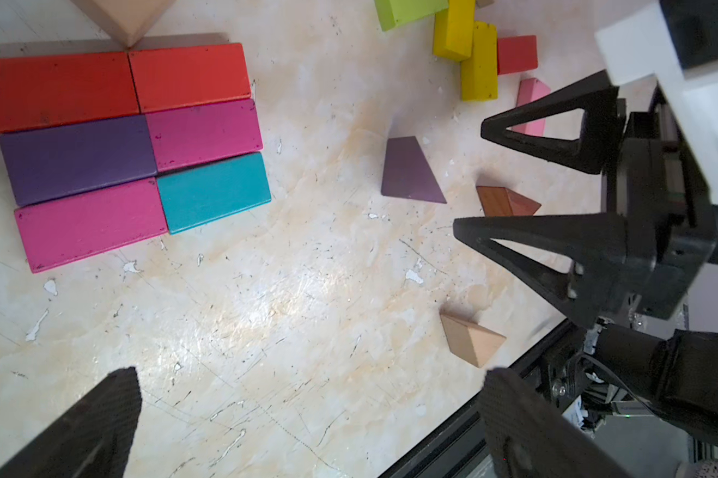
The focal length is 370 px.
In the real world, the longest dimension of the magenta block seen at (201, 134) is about 5.9 cm.
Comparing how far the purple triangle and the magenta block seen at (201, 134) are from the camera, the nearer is the magenta block.
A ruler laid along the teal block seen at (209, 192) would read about 5.9 cm.
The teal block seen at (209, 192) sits 20.3 cm from the camera.
